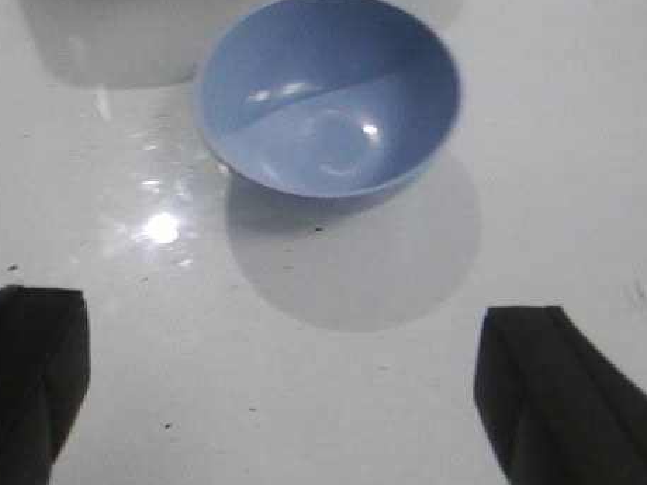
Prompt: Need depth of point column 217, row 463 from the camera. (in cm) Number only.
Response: 31.1

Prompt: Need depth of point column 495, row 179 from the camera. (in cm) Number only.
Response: 38.7

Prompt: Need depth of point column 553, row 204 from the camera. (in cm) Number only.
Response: 37.9

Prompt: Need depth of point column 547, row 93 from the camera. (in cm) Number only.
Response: 41.9

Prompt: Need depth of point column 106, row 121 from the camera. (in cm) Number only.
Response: 40.1

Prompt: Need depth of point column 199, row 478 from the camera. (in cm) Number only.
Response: 30.8

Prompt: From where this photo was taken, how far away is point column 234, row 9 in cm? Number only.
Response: 45.1

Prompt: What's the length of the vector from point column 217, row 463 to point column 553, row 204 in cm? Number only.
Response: 21.8

